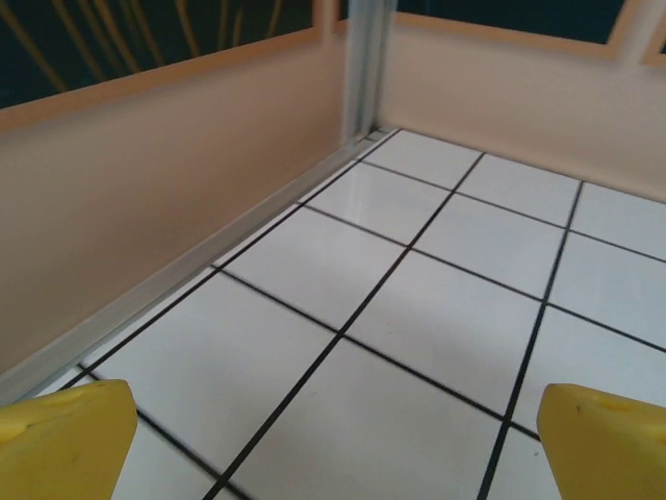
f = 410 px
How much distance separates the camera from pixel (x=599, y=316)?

266 mm

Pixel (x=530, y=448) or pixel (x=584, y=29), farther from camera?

Pixel (x=584, y=29)

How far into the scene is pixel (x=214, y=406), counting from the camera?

207 mm

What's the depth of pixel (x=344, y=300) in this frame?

269 mm

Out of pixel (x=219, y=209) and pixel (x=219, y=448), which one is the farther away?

Pixel (x=219, y=209)

